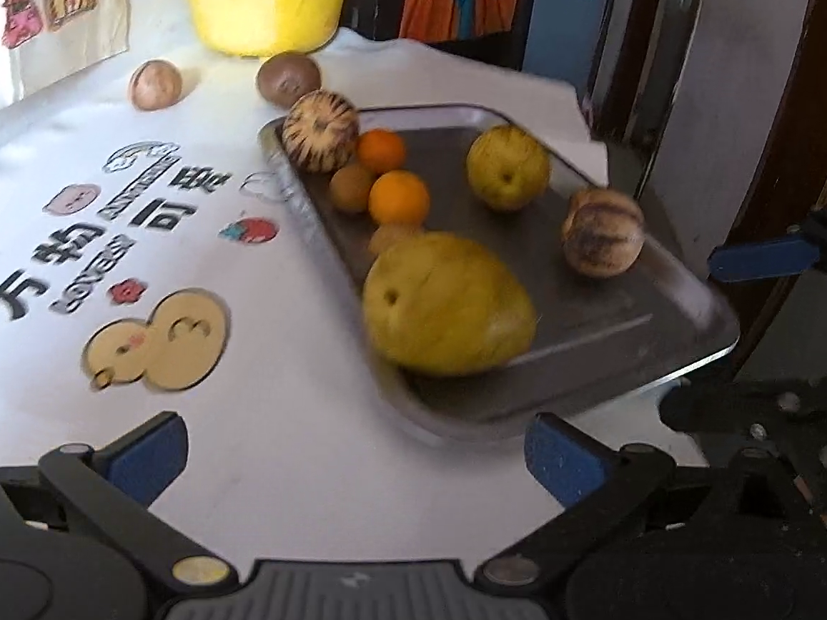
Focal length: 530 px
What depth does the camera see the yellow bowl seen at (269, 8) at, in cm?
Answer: around 47.6 centimeters
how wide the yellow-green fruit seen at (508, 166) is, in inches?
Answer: around 1.9 inches
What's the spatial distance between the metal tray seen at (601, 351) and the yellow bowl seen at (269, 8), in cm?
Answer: around 44.7 centimeters
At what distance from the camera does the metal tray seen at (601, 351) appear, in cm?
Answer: around 22.7 centimeters
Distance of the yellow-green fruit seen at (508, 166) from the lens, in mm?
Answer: around 284 millimeters
